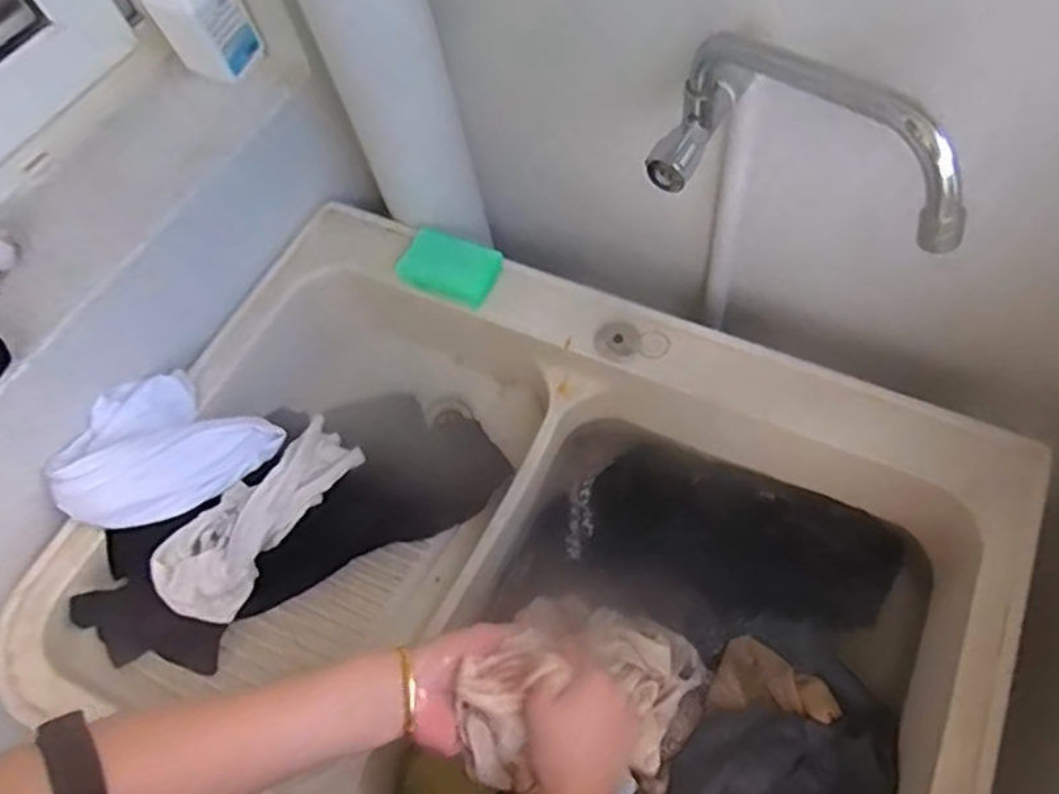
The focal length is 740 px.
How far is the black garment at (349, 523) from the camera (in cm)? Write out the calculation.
Edges: (101, 641), (473, 418)
Physical size ≈ 43.2 cm
Size in pixels = sqrt((473 - 101)^2 + (641 - 418)^2) = 434 px
Depth = focal length * physical size / size in pixels = 740 * 43.2 / 434 = 73.7 cm
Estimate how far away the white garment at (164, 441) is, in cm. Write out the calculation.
Edges: (69, 517), (267, 419)
Physical size ≈ 21.3 cm
Size in pixels = sqrt((267 - 69)^2 + (517 - 419)^2) = 221 px
Depth = focal length * physical size / size in pixels = 740 * 21.3 / 221 = 71.3 cm
